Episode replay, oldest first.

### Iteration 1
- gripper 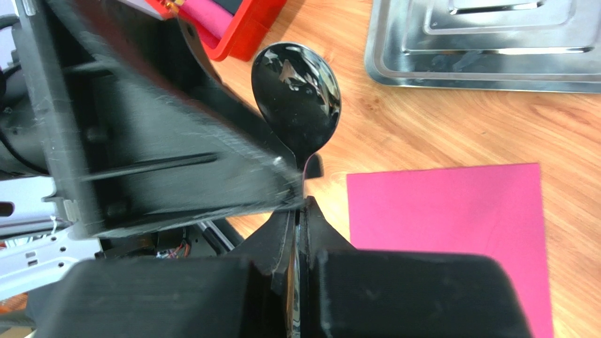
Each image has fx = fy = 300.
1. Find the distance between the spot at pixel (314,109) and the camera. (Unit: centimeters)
11.1
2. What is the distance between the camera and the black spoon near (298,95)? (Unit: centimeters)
10.9
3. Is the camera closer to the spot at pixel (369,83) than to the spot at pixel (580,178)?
No.
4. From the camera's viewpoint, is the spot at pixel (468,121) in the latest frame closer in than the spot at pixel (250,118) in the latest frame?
No.
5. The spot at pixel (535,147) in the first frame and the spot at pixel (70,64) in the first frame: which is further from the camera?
spot at pixel (535,147) in the first frame

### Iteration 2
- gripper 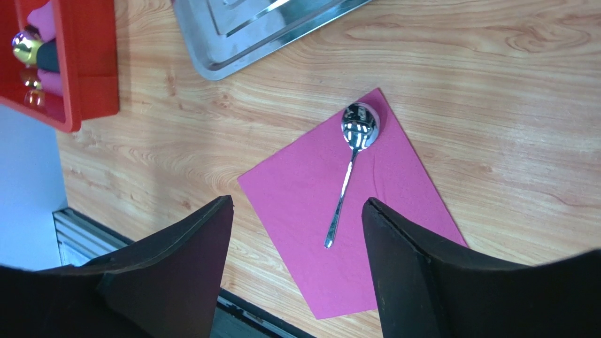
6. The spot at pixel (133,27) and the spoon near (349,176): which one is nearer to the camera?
spoon near (349,176)
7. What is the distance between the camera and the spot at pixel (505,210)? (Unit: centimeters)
24.7
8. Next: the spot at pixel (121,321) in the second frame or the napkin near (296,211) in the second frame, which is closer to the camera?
spot at pixel (121,321) in the second frame
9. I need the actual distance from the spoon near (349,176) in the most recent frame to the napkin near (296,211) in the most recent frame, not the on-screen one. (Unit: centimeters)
7.9
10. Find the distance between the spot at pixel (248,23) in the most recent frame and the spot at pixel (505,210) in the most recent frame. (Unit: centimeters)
29.9
